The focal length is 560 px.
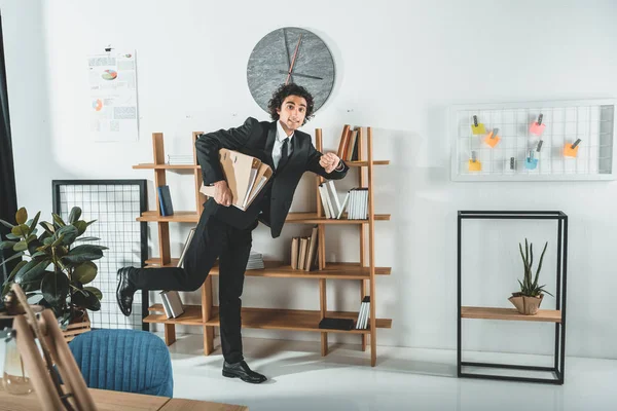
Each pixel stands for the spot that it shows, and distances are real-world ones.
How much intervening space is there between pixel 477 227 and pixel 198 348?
219cm

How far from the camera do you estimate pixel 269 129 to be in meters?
3.58

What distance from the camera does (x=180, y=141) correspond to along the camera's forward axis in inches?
168

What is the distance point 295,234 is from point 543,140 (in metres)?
1.82

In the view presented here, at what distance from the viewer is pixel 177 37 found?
419cm

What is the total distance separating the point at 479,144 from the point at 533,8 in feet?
3.02

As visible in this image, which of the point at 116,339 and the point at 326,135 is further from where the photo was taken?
the point at 326,135

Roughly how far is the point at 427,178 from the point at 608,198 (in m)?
1.16

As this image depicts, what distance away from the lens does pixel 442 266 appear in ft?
13.0

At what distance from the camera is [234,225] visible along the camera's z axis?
11.7 ft

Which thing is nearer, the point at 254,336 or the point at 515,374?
the point at 515,374

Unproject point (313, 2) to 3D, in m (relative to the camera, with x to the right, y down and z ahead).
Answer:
(0.03, -1.42, 3.93)

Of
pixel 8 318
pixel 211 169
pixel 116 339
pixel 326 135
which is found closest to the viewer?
pixel 8 318

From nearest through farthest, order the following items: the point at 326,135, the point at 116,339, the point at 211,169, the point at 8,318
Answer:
the point at 8,318 → the point at 116,339 → the point at 211,169 → the point at 326,135

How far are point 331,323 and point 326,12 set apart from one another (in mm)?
2151

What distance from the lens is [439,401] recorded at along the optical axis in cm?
326

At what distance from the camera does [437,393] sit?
3.37 m

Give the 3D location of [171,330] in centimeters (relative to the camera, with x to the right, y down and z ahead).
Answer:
(-104, 95, 429)

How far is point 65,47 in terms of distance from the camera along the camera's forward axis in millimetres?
4418

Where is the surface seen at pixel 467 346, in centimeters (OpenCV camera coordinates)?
(113, 100, 400)

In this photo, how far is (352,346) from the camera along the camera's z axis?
4.14 meters

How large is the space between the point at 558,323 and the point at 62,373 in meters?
3.20
